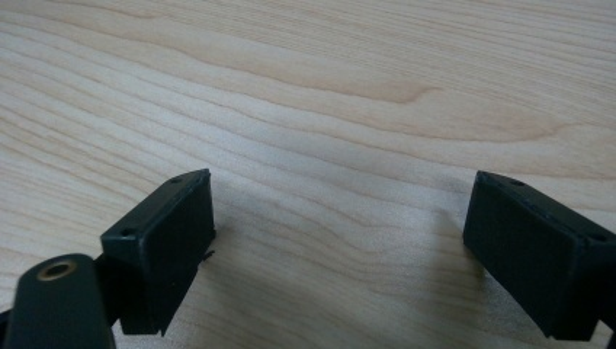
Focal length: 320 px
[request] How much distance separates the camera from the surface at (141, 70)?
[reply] 5.4 inches
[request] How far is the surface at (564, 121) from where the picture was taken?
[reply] 4.9 inches
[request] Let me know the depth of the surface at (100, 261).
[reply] 2.4 inches
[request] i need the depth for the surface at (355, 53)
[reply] 5.5 inches
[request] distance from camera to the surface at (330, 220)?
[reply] 4.2 inches
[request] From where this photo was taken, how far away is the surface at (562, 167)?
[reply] 4.5 inches
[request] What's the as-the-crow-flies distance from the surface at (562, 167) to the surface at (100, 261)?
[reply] 5.7 inches
